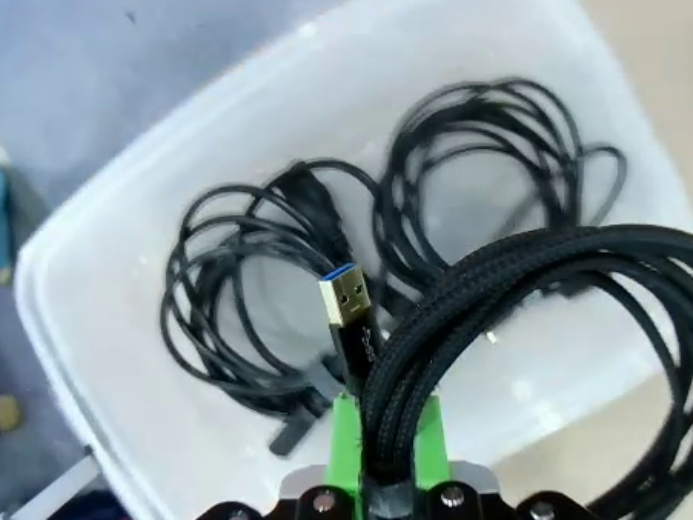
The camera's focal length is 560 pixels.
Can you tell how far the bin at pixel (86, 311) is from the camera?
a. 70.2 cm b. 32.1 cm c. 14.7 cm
b

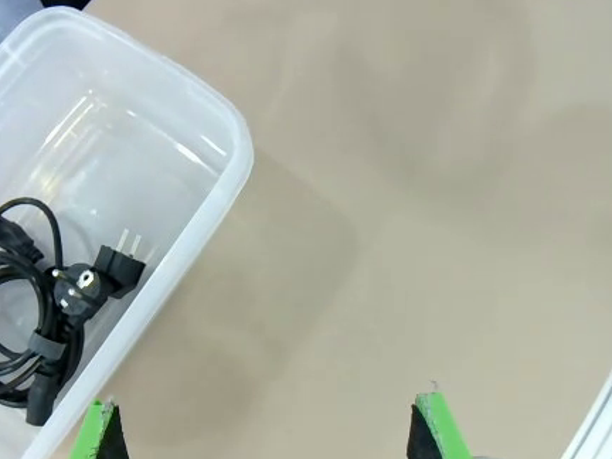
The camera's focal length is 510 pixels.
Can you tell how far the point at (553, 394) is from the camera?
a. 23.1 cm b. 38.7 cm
b

